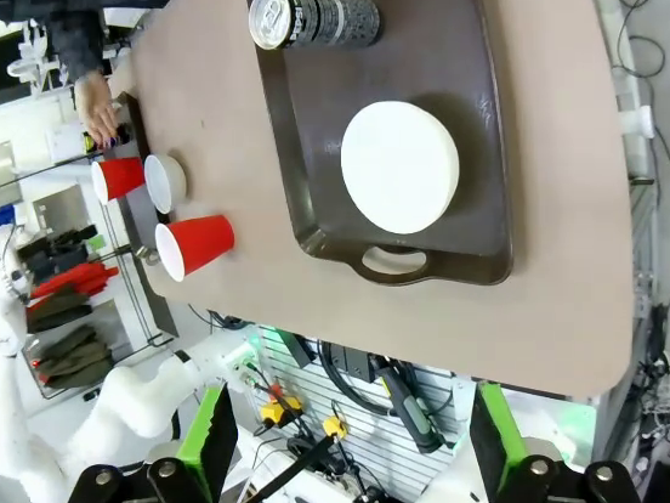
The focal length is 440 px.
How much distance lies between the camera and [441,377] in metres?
0.692

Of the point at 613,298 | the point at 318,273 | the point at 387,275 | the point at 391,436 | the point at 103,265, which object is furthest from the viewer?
the point at 103,265

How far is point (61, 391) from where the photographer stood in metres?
3.918

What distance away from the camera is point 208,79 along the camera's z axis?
626mm

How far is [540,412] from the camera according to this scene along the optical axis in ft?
1.797

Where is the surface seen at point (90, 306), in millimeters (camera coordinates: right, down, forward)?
(-2698, 579, 4323)

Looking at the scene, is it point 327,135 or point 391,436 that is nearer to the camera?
point 327,135

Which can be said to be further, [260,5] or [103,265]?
[103,265]

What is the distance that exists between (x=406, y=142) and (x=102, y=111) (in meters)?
0.733

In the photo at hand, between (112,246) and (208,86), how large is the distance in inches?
171.29

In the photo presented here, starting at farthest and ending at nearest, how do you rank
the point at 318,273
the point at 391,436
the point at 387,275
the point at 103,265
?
the point at 103,265
the point at 391,436
the point at 318,273
the point at 387,275

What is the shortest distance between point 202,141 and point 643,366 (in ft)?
4.098

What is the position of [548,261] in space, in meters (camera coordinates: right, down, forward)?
(0.178, 0.007, 0.340)

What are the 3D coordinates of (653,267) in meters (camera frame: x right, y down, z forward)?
(0.900, 0.036, 1.020)

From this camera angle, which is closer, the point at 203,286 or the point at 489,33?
the point at 489,33

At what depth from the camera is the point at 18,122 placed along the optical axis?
3552 mm

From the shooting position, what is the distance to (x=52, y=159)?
3763mm

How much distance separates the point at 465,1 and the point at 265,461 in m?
1.309

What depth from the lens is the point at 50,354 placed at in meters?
3.847

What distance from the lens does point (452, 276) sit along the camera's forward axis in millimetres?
388

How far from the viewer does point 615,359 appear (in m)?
0.313

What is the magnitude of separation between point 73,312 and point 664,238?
4.799 metres

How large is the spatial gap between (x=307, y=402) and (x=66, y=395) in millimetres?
4207
